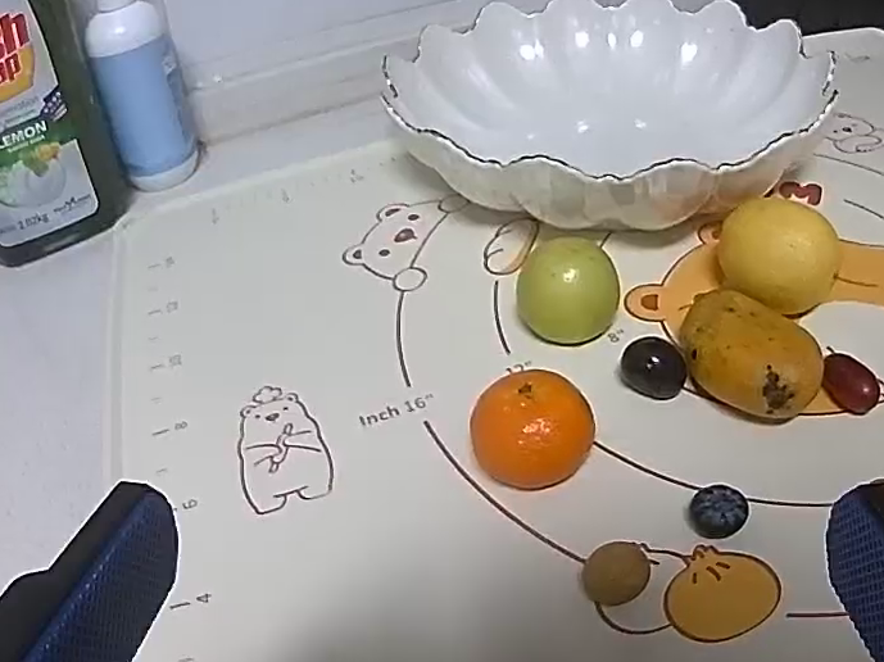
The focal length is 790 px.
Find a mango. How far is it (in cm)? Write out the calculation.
Position in the image: (749, 356)
Edges: (723, 403), (774, 312)
Apparent span = sqrt((774 - 723)**2 + (403 - 312)**2) = 104 px
Real span ~ 4.4 cm
Distance = focal length * real span / apparent span = 790 * 4.4 / 104 = 33.4 cm
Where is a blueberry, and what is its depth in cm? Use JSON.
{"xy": [720, 512], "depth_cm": 27.0}
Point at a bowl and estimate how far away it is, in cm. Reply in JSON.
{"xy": [578, 112], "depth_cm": 55.7}
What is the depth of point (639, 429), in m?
0.323
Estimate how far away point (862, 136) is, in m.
0.518
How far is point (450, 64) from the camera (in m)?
0.544
